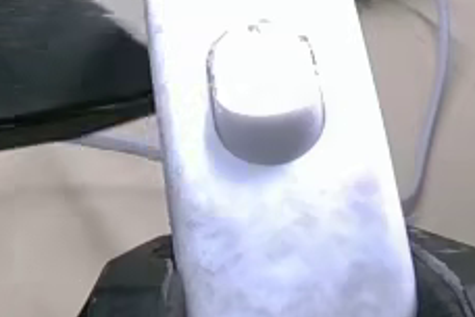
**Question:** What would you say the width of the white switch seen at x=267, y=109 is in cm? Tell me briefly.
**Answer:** About 1.2cm across.

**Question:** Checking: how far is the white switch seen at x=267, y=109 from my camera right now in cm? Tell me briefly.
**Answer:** It's about 8.7cm away.

